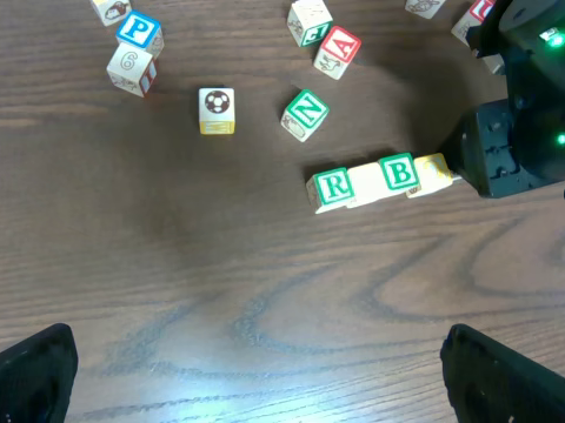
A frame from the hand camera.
Question: Would you say the blue-faced cube near (139, 33) is less than 0.6m from the gripper's fingertips?
Answer: Yes.

Question: How far off are the gripper fingertips from the ball block near (131, 69)? A rough figure will do.
Answer: 0.29m.

